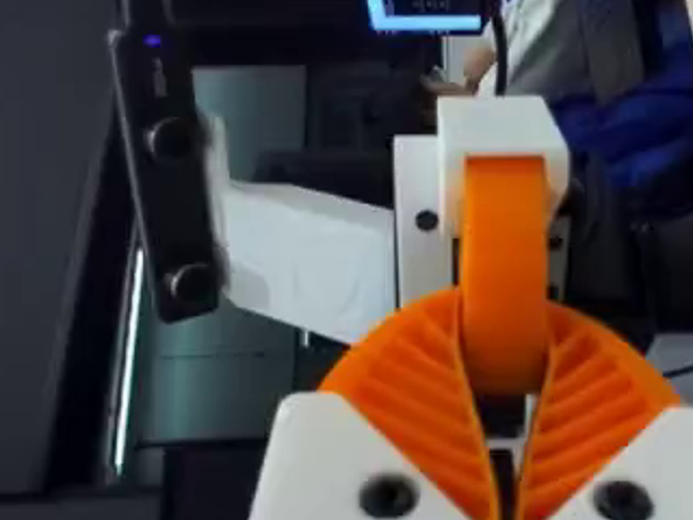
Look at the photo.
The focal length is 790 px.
| the point at (185, 133) to the point at (98, 202) dist (metres) | 2.4 |
| depth to the point at (27, 308) (metres) | 2.4 |
| the point at (185, 133) distance from viewpoint (metres) | 0.3 |
| estimated depth of the point at (208, 499) (metres) | 2.0 |
| the point at (50, 131) distance to camera (metres) | 2.7 |
| more distant: the point at (297, 109) or the point at (98, 202) | point at (297, 109) |
| the point at (198, 393) depth from viewpoint (metres) | 3.6 |
